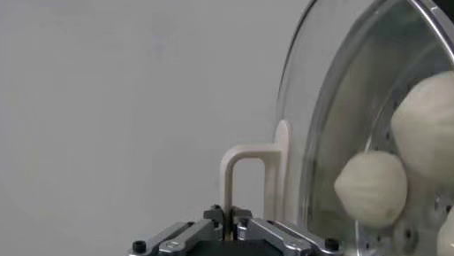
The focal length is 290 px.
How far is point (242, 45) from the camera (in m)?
0.52
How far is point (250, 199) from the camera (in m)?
0.54
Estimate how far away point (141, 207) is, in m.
0.55
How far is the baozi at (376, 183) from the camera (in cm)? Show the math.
True size ≈ 7.2 cm
Endpoints: (354, 219), (394, 155)
Size in the image = √((394 − 354)² + (219 − 155)²) = 75 px
Depth = focal length × true size / size in the image = 290 × 7.2 / 75 = 27.8 cm
